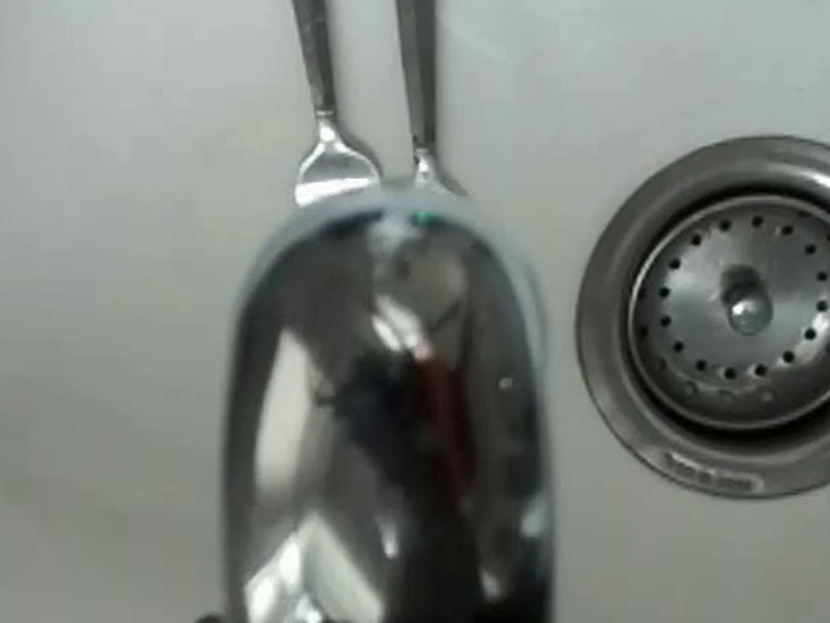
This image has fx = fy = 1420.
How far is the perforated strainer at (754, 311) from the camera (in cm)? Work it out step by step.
Actual size ≈ 7.6 cm
Opposite edges: (754, 196), (754, 431)
Size in the image = 431 − 196 = 235 px
Depth = focal length × actual size ÷ size in the image = 1420 × 7.6 ÷ 235 = 45.9 cm
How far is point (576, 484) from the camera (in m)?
0.475
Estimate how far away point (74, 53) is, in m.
0.446
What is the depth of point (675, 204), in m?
0.456
